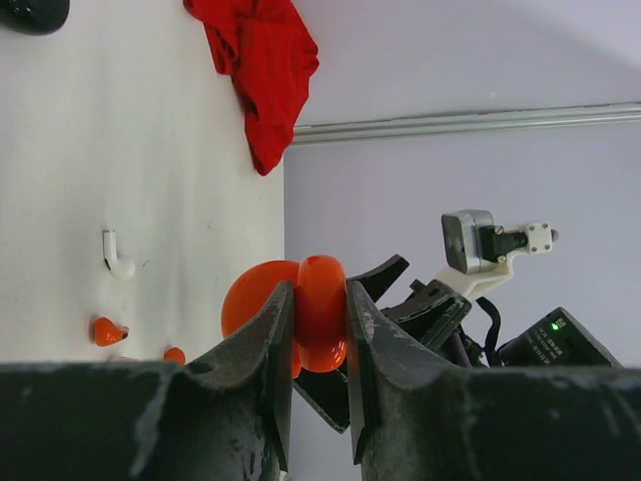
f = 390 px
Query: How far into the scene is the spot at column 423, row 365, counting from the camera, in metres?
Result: 0.077
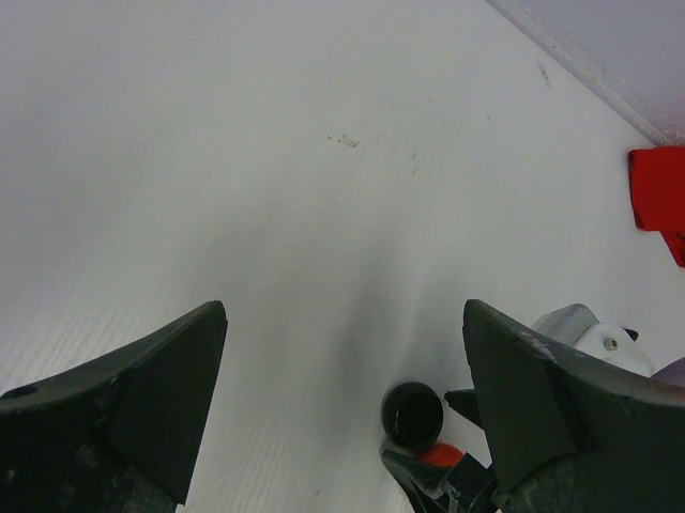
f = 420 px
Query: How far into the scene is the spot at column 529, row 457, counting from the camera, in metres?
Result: 0.097
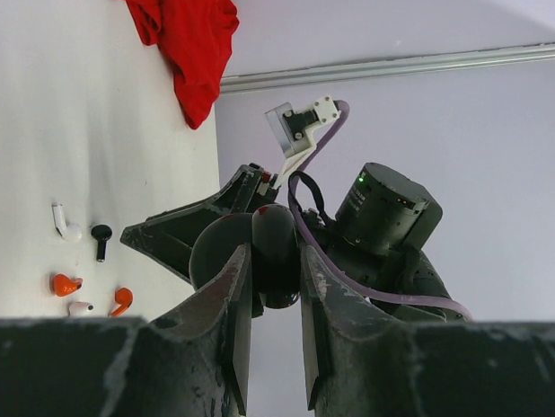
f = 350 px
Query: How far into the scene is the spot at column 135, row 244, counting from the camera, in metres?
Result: 0.281
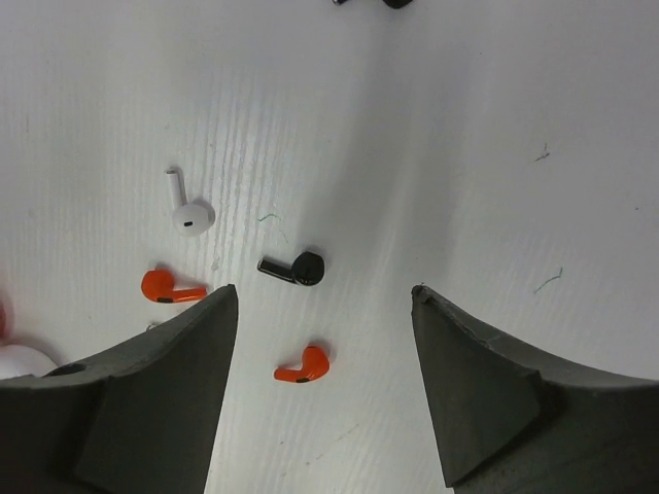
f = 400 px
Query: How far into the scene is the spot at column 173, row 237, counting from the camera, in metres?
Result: 0.200
